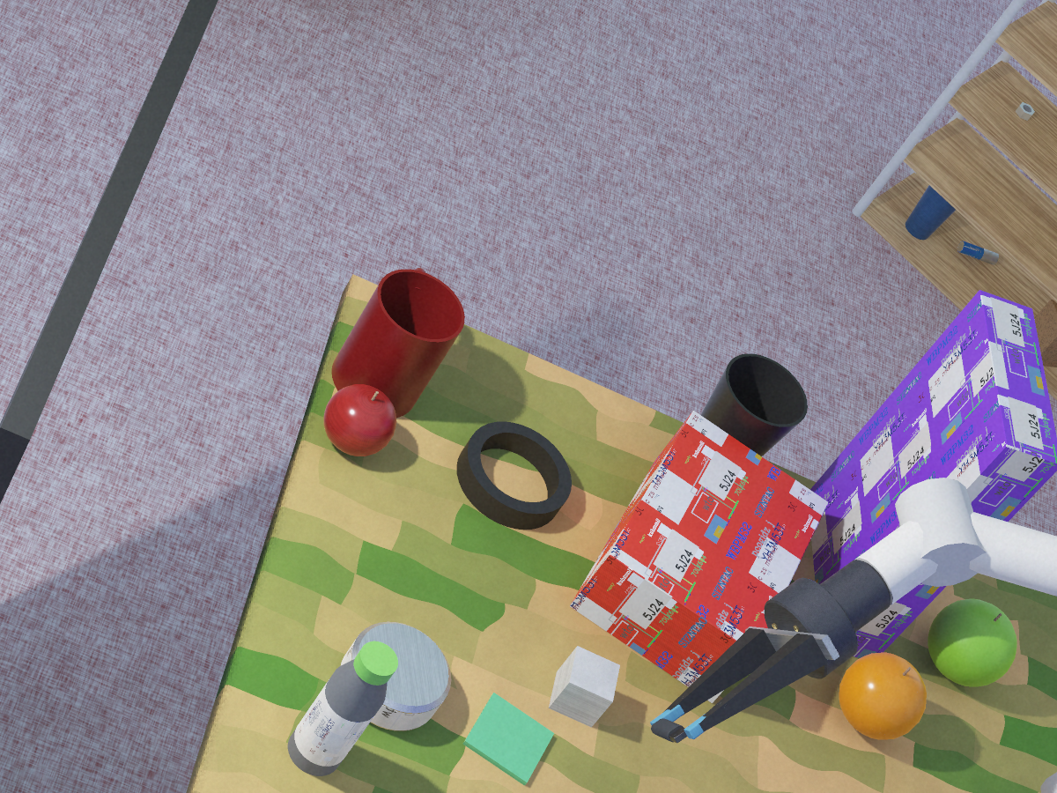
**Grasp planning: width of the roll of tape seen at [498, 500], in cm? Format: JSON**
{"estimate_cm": 10}

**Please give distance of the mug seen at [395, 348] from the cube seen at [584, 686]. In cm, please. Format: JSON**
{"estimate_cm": 33}

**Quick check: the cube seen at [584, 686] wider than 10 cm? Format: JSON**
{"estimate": false}

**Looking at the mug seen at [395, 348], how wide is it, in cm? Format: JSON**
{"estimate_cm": 8}

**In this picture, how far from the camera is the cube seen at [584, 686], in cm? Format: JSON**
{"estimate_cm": 195}

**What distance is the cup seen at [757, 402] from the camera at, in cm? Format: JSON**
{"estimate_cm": 223}

